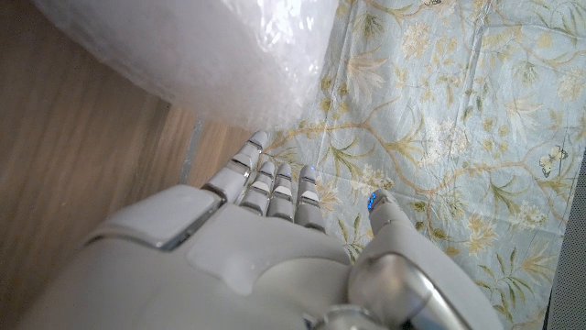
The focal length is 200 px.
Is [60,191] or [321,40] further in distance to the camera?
[60,191]

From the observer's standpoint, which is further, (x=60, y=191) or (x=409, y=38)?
(x=409, y=38)

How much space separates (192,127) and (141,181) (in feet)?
0.260

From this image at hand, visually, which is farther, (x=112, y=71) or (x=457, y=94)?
(x=457, y=94)

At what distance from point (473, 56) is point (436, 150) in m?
0.241

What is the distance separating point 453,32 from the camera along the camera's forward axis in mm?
506

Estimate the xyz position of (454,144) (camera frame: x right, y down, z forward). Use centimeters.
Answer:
(39.7, -6.5, 51.1)

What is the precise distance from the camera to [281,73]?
0.250 ft

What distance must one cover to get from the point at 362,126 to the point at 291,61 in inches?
18.05

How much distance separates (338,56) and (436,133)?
29.9cm

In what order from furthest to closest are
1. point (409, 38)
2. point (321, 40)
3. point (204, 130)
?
point (409, 38) > point (204, 130) > point (321, 40)

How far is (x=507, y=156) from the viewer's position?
0.522m

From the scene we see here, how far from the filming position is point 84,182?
0.400 feet

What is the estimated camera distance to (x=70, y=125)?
10.7 cm

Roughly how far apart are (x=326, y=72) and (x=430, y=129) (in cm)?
28.8

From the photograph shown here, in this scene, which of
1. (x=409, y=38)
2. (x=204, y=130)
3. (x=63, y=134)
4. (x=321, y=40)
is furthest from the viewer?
(x=409, y=38)

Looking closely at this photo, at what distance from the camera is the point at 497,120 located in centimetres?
51.8

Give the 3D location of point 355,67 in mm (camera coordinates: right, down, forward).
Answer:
(142, -233, 489)

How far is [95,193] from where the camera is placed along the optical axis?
13.1cm

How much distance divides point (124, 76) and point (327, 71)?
0.446 metres

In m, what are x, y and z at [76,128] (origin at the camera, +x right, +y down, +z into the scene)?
(-0.119, -0.022, 0.110)

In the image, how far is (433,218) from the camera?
0.505 meters

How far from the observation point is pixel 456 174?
0.512 meters
